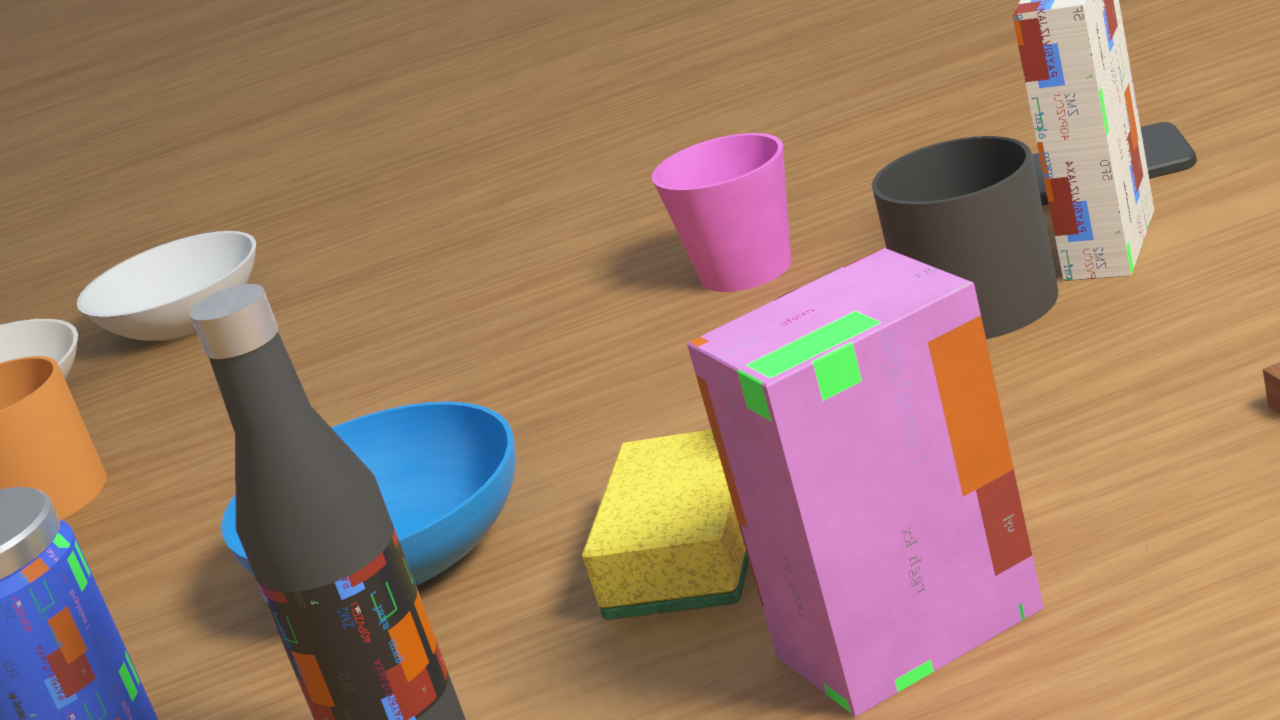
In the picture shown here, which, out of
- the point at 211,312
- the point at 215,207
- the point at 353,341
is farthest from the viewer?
the point at 215,207

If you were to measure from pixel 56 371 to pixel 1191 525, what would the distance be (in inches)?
26.75

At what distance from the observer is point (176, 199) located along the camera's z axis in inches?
67.86

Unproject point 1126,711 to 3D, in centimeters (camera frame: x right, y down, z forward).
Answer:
(19.0, 13.7, 77.3)

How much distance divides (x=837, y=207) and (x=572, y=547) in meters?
0.40

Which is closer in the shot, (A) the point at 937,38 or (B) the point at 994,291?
(B) the point at 994,291

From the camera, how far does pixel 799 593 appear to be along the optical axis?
811 mm

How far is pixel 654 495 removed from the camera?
0.95m

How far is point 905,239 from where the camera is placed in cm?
107.5

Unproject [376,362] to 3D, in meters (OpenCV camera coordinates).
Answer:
(-0.170, 0.002, 1.282)

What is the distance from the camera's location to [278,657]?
98.2cm

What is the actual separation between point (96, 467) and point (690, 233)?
0.39m

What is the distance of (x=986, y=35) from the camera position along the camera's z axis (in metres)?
1.54

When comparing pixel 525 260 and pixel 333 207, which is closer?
pixel 525 260

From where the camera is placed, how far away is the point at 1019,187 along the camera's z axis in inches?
41.70

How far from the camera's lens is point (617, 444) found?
108.9 centimetres

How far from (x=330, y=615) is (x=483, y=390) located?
0.41 meters
